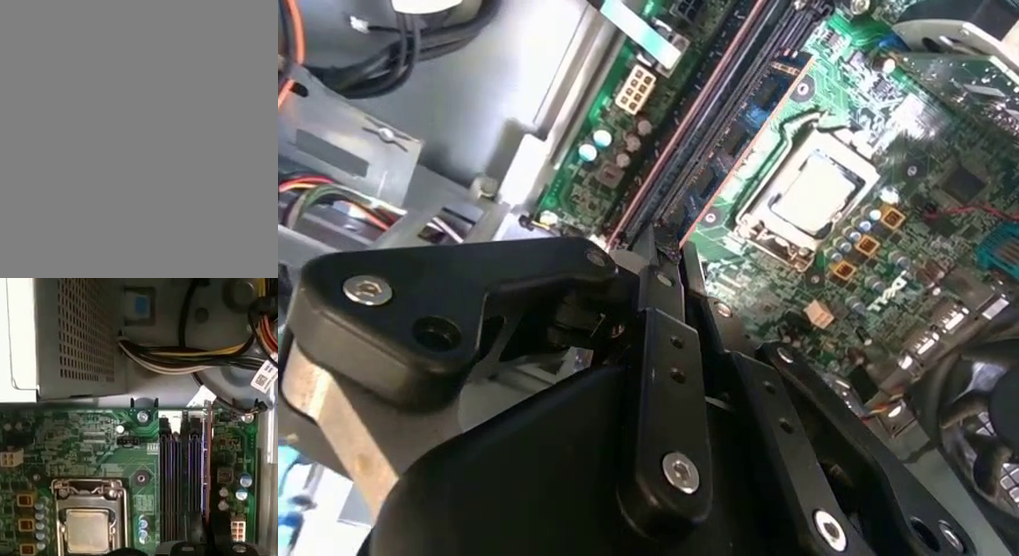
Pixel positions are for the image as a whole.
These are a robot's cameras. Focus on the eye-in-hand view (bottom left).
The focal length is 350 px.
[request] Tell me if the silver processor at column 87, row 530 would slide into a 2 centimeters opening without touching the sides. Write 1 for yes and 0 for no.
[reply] 0
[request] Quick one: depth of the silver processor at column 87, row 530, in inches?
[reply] 9.8 inches
